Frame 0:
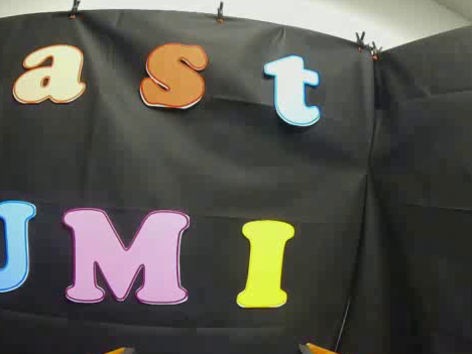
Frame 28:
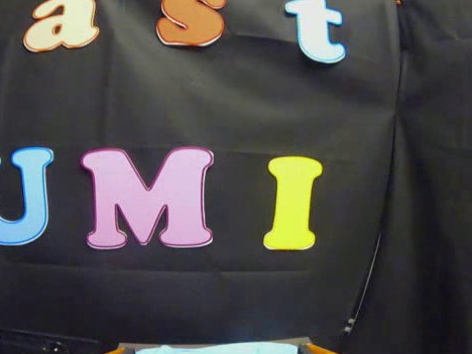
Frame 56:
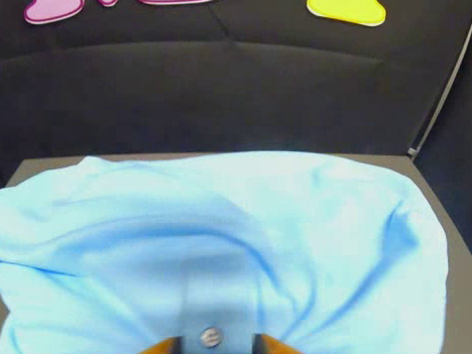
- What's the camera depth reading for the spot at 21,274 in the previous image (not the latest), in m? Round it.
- 0.80 m
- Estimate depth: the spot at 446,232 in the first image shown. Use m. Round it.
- 0.74 m
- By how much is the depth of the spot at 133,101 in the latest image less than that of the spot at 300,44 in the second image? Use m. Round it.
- 0.30 m
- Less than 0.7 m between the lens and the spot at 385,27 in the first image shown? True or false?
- False
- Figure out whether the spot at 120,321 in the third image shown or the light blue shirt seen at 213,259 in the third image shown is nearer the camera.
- The spot at 120,321 in the third image shown
